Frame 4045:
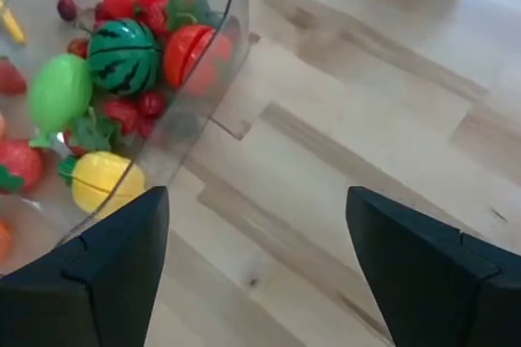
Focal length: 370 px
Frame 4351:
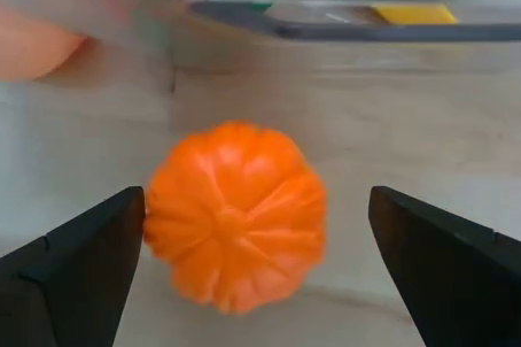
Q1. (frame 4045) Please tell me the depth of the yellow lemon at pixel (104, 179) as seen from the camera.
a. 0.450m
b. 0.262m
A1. b

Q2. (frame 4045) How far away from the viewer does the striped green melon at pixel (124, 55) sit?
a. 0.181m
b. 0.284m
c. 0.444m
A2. b

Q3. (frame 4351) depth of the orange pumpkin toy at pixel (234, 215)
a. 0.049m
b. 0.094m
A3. b

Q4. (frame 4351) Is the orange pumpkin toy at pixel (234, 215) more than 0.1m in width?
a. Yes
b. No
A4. b

